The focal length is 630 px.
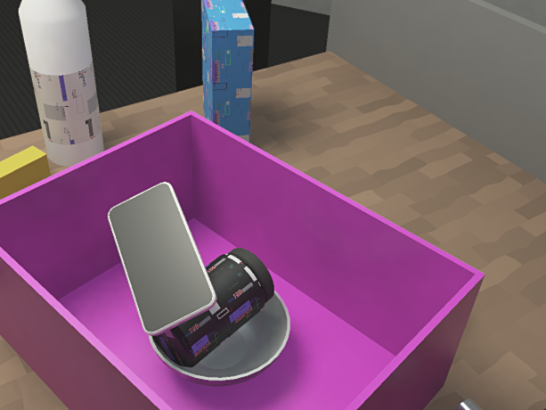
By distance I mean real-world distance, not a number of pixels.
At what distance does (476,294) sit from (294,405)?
8.55 inches

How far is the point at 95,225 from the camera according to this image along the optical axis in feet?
2.431

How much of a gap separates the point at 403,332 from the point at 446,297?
0.085 meters

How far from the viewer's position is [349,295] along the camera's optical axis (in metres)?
0.724

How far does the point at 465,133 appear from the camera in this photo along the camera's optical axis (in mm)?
1100

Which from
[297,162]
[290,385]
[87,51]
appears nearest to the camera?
[290,385]

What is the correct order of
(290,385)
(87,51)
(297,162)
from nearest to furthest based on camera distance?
(290,385) < (87,51) < (297,162)

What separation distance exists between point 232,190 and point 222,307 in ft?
0.651

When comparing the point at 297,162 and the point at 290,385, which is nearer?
the point at 290,385

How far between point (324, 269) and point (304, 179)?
11.5 centimetres

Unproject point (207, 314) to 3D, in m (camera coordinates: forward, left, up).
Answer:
(0.623, 0.065, -0.108)

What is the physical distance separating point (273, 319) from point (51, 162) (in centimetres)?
47.2

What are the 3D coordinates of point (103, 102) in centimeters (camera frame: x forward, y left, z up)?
(271.4, 73.2, 44.1)

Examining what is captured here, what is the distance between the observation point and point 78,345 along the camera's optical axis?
0.523 metres

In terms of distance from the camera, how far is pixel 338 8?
1268mm

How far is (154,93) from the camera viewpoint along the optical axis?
9.197ft

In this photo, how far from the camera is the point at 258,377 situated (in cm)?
68.3

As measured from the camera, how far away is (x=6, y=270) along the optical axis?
1.882ft

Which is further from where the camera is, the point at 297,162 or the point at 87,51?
the point at 297,162

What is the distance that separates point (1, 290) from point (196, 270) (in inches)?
7.65

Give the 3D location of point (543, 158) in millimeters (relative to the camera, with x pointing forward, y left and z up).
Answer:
(987, -416, 72)

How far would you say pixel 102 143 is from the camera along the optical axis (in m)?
0.996
